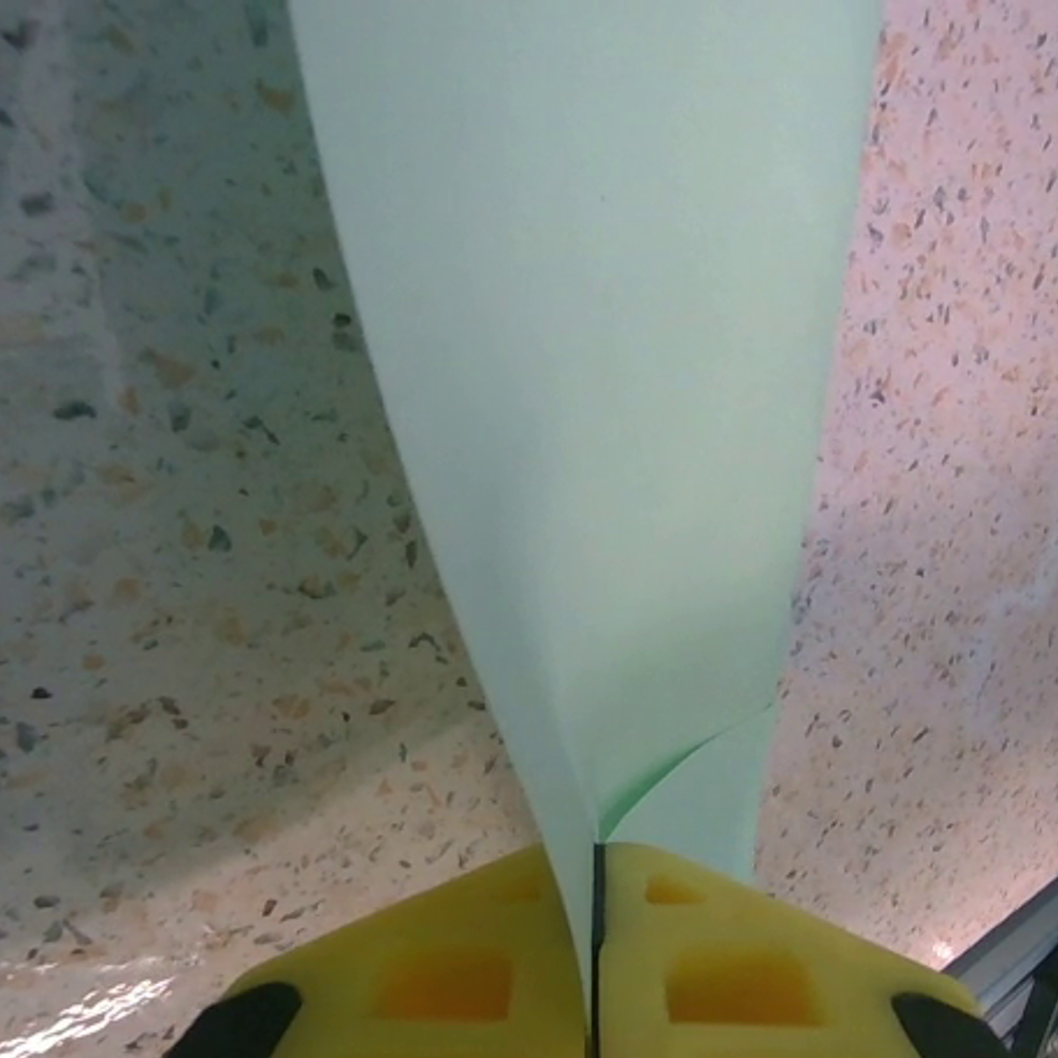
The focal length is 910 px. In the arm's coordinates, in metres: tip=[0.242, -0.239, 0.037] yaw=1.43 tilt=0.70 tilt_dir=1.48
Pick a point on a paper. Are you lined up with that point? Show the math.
Paper: pixel (595, 198)
Going straight down, the gripper lands at: (449, 754)
Error right in the image ≈ 0.024 m
Error up in the image ≈ 0.064 m
Image right, in the arm's axes = (cos(yaw), sin(yaw)) = (cos(1.43), sin(1.43)) = (0.140, 0.990)
Image up, in the arm's axes = (-sin(yaw), cos(yaw)) = (-0.990, 0.140)
Move = error right × image right + error up × image up = 0.024 × (0.140, 0.990) + 0.064 × (-0.990, 0.140) = (-0.060, 0.033) m
Goal = tip + move = (0.242, -0.239) + (-0.060, 0.033) = (0.182, -0.206) m
Length of the move = √((-0.060)² + 0.033²) = 0.068 m
Lined up (within 0.02 m)? 0.068 ≥ 0.02, so no
